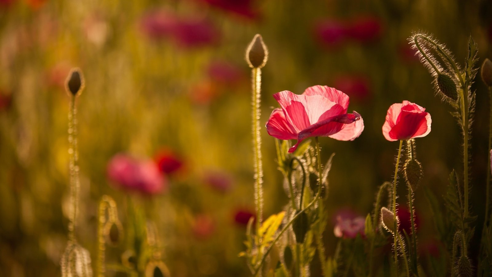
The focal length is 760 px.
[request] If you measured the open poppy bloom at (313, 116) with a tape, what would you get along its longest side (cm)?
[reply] Roughly 6.4 centimeters.
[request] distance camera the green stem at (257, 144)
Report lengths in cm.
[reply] It's about 57.8 centimeters away.
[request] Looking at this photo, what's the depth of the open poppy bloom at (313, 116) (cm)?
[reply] 54.1 centimeters or so.
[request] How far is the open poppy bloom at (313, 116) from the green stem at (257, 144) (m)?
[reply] About 0.057 meters.
